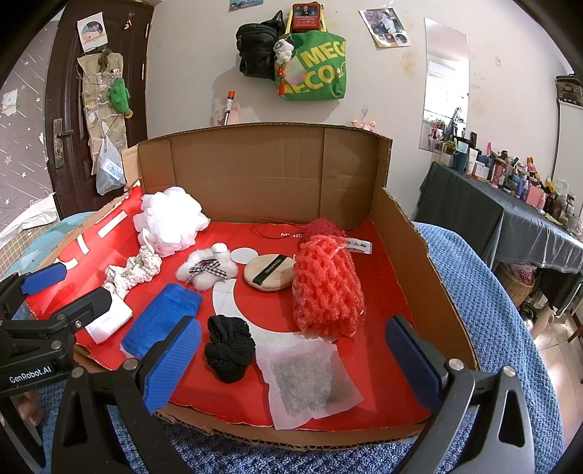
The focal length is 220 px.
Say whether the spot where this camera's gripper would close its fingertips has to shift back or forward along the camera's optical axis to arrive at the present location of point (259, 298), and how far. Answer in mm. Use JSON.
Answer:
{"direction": "forward", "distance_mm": 66}

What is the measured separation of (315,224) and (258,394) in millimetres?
185

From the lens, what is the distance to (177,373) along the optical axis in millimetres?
76

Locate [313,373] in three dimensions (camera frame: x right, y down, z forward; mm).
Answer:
(14, 78, 129)

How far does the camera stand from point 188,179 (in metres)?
0.28

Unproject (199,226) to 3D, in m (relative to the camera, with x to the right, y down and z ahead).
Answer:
(-0.111, -0.031, 0.250)

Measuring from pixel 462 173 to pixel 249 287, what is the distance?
46.51 inches

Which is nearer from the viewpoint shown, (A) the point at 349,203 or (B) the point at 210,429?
(B) the point at 210,429

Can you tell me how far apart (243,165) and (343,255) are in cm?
18.3

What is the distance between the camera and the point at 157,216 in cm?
21.3

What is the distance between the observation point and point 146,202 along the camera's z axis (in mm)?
223

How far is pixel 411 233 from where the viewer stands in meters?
0.15

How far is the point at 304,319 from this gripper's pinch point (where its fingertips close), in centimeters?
3.2

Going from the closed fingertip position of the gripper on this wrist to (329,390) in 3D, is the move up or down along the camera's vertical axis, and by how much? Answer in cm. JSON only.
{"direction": "down", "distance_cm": 4.9}

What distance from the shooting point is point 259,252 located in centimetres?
25.5

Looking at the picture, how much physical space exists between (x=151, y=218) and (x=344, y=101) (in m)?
1.12

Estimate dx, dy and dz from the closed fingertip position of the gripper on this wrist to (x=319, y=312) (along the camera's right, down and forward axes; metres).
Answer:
(0.017, 0.002, 0.013)

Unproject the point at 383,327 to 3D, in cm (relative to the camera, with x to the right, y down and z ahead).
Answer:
(7.3, 6.0, 16.1)

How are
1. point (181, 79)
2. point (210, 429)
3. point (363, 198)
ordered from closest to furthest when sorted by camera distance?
point (210, 429) → point (363, 198) → point (181, 79)

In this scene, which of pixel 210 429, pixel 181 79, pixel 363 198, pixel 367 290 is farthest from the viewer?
pixel 181 79

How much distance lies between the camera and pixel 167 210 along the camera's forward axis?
220mm

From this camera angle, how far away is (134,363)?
2.38 inches

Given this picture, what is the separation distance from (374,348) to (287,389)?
0.07 metres

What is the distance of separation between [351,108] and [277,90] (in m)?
0.39

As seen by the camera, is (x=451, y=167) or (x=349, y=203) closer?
(x=349, y=203)

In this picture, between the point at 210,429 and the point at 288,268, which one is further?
the point at 288,268

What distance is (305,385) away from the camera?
4.78 inches
